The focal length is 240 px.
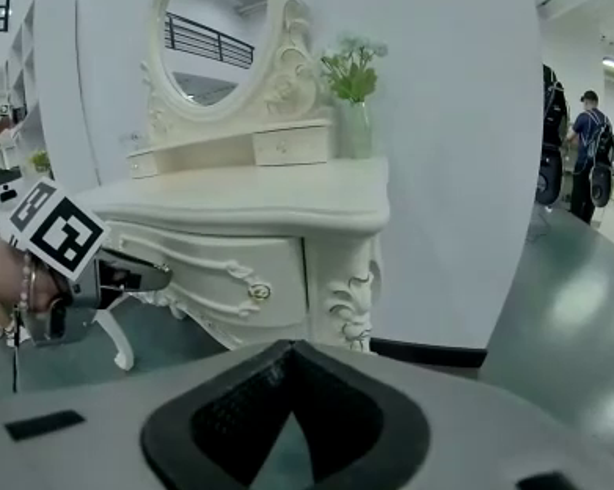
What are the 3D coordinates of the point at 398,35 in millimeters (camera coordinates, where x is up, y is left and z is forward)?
(497, -227, 426)

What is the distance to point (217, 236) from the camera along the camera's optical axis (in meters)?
0.263

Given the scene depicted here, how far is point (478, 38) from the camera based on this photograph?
36.9cm

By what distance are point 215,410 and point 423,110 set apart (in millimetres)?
653

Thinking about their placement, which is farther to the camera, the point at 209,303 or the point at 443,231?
the point at 443,231

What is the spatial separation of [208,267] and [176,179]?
37.3 centimetres

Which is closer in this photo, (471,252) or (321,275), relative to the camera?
(321,275)

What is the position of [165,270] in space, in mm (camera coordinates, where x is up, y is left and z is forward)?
(-38, 192, 291)

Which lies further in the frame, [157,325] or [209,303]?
[157,325]

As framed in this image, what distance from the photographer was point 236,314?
0.291 m

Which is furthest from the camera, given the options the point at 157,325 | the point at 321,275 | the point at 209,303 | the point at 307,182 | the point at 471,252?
the point at 157,325

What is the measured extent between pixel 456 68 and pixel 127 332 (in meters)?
1.680

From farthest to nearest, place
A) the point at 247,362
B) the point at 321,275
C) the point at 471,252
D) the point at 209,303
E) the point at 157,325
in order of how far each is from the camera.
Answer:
the point at 157,325
the point at 471,252
the point at 209,303
the point at 321,275
the point at 247,362

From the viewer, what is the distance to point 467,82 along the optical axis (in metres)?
0.430

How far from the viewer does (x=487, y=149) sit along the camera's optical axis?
19.07 inches

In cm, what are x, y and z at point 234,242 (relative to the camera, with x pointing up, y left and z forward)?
(0.2, 8.1, 25.6)

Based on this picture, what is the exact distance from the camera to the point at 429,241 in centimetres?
63.4

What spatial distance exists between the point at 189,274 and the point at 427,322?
29.92 inches

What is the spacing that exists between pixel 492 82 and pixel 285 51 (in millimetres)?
518

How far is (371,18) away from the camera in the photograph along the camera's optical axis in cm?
42.0

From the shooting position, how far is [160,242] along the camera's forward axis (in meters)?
0.309

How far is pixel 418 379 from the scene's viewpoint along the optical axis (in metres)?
0.075

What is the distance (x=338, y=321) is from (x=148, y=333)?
46.77 inches
